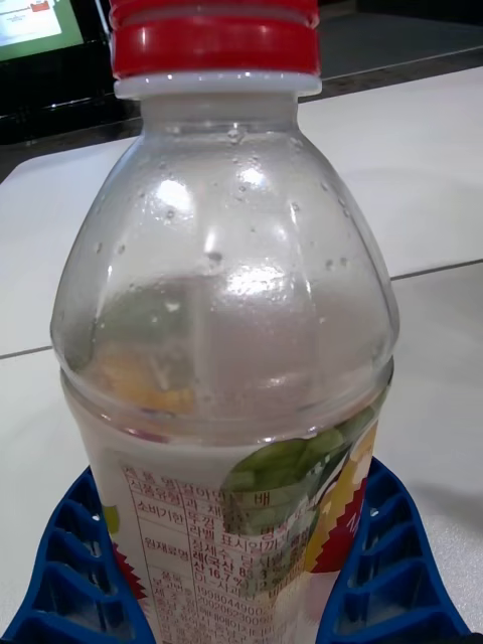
> Is the camera closer to pixel (97, 152) than to pixel (371, 62)?
yes
> closer to camera: pixel (393, 18) or pixel (415, 491)?
pixel (415, 491)
> distance from camera to pixel (447, 488)? Roughly is fine.
20 cm
> Need depth of pixel (28, 124) from the camera. Roughly is fine.
375 cm
> Tell me the distance between the camera and pixel (382, 144). Roughly is fine.
54 cm
